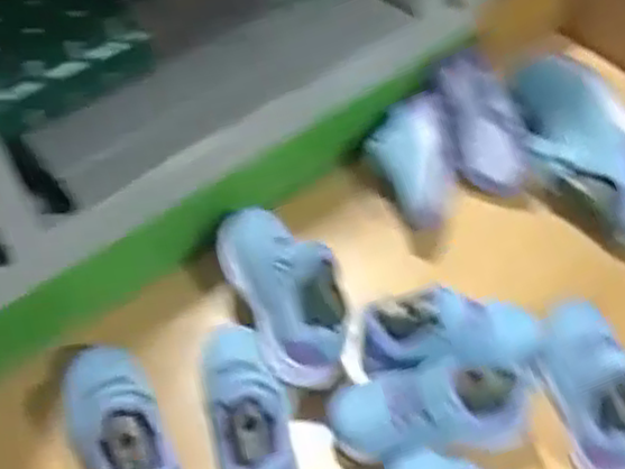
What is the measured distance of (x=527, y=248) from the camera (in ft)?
2.643

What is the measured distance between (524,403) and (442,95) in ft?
1.146

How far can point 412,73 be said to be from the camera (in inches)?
32.03

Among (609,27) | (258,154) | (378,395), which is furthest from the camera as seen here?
(609,27)

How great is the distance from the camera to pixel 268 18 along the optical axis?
73.4cm

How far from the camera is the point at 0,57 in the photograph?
0.630 m

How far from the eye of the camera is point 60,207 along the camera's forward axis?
2.311ft

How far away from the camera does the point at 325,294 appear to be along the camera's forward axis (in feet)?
2.172

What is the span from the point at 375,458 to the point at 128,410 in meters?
0.200

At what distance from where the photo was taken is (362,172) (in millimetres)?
824

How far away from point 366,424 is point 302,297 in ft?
0.387

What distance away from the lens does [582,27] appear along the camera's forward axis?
0.914 meters

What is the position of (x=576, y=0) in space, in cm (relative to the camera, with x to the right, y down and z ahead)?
(30.7, -27.3, 88.1)

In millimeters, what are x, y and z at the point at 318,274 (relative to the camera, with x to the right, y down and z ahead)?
(5, 33, 670)

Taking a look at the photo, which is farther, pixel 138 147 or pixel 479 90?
pixel 479 90

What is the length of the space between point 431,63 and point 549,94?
129 millimetres

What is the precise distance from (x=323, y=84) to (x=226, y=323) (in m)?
0.251

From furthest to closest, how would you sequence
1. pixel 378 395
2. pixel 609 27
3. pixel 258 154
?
pixel 609 27, pixel 258 154, pixel 378 395

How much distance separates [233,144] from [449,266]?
26.5cm

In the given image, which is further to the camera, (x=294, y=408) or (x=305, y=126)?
(x=305, y=126)

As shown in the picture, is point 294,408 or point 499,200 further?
point 499,200

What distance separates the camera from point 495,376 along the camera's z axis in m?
0.622

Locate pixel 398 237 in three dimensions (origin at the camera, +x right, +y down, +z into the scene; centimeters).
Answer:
(8.9, 0.3, 80.3)
